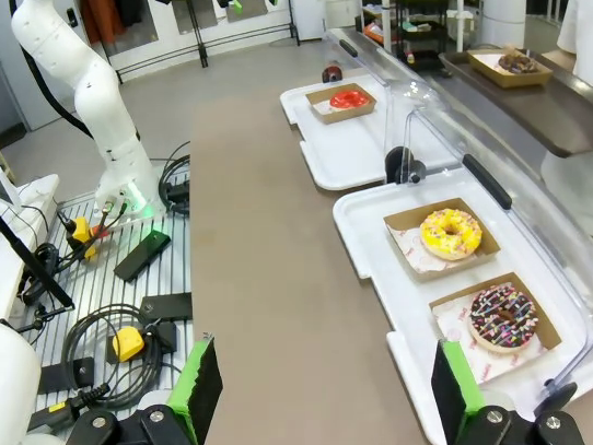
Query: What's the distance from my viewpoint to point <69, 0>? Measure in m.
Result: 3.11 m
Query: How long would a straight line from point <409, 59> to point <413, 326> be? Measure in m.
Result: 3.27 m
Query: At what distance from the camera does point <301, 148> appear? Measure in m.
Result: 0.83 m
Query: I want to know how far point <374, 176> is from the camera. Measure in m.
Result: 0.72 m
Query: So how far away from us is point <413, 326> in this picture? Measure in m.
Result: 0.50 m
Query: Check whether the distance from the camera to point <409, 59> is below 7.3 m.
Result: Yes
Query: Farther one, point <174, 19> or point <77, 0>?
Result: Point <174, 19>
